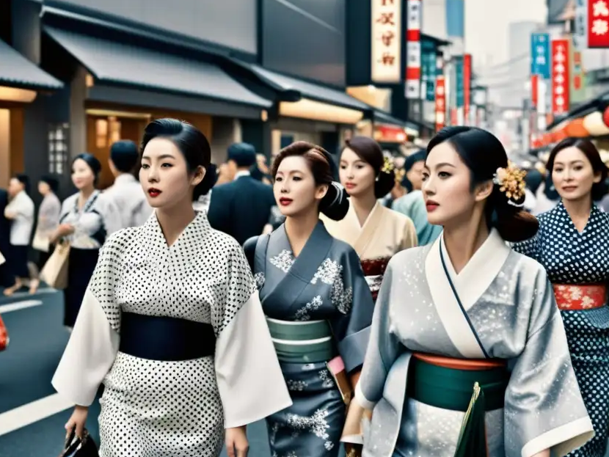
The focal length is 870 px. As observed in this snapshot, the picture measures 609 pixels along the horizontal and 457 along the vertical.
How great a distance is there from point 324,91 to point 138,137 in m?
11.3

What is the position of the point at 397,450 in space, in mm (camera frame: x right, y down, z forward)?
(318, 761, 3018)

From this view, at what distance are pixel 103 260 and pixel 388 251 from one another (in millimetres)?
2241

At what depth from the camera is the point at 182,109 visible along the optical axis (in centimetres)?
1692

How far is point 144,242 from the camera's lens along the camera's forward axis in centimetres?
329

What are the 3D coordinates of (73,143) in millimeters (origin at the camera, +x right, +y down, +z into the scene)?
(-3719, -1371, 13970)

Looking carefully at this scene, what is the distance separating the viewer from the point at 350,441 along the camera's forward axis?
345 centimetres

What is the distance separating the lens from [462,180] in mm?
2871

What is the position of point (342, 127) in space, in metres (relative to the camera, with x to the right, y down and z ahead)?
(1.37, -3.68, 31.67)

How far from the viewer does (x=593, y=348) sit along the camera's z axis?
4321mm

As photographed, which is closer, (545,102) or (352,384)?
(352,384)

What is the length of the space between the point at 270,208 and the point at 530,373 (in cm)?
524

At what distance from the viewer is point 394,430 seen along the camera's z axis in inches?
118

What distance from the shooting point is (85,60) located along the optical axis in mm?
13349

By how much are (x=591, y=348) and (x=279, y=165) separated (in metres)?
1.77

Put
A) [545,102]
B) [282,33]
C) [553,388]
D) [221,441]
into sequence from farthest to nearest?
[545,102]
[282,33]
[221,441]
[553,388]

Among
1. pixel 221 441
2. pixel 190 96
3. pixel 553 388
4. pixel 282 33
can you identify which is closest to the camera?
pixel 553 388

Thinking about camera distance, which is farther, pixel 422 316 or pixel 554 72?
pixel 554 72

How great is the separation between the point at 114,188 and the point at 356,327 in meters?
3.47

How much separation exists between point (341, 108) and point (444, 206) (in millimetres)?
25099

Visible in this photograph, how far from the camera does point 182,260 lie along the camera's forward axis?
322cm

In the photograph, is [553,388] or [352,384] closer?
[553,388]

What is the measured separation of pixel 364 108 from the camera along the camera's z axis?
2977 centimetres
